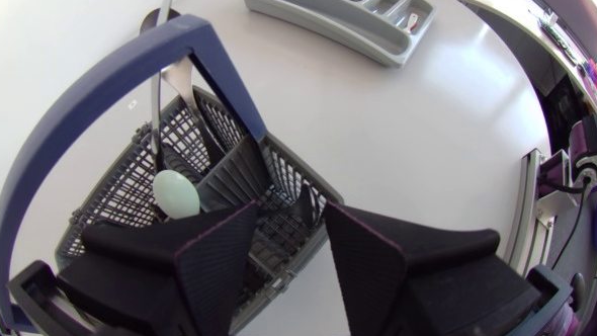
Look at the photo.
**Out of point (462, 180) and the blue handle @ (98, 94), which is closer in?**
The blue handle @ (98, 94)

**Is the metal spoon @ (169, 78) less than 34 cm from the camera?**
Yes

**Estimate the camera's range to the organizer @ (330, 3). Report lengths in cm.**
~34.0 cm

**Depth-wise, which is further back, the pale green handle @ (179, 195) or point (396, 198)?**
Point (396, 198)

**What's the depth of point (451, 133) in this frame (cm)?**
~27.0 cm

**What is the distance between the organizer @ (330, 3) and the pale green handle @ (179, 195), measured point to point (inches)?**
~16.0 in

